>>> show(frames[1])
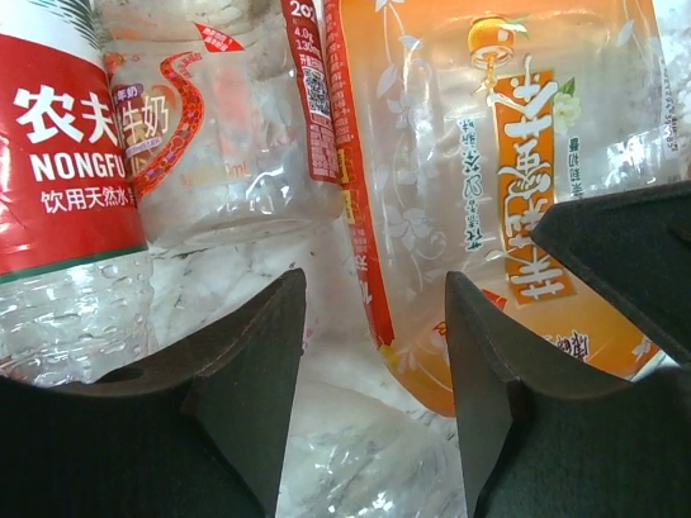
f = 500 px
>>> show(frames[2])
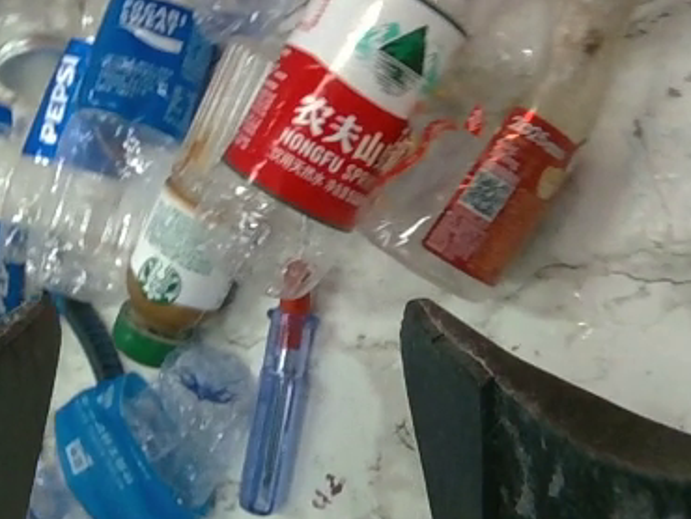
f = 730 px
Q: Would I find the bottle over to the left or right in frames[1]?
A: Left
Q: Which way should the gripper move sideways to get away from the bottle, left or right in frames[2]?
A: Left
